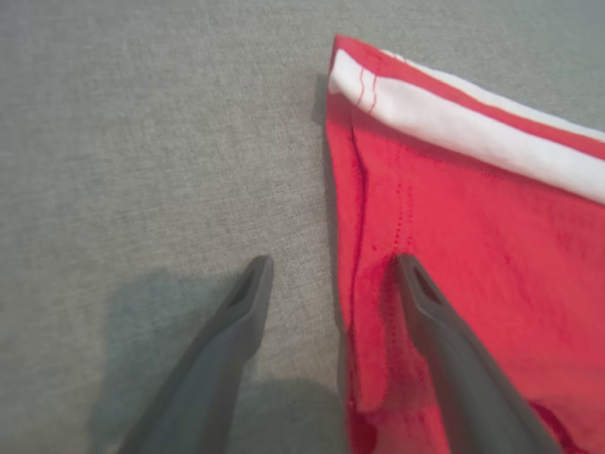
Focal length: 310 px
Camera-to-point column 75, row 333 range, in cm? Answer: around 8.0 centimeters
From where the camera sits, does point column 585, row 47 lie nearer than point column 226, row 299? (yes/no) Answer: no
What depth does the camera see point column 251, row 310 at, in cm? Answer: around 7.9 centimeters
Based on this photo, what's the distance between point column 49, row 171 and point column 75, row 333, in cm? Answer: around 4.5 centimeters
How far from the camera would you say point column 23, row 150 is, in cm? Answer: around 9.2 centimeters
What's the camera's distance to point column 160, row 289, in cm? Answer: around 8.8 centimeters
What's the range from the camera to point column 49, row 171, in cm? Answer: around 9.1 centimeters
